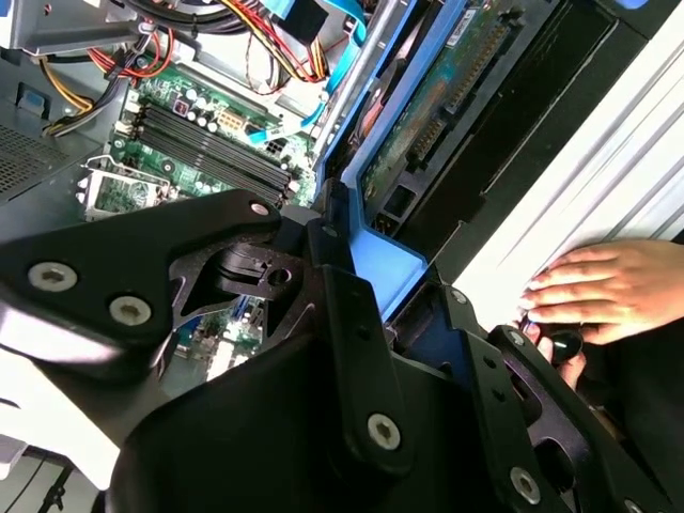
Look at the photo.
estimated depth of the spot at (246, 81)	343mm.
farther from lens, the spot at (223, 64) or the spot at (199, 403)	The spot at (223, 64).
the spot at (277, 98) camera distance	343mm.
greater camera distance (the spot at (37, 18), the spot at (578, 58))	The spot at (37, 18).
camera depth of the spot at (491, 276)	449mm.
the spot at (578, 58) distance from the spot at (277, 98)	270mm.
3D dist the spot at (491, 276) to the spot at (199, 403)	426mm.
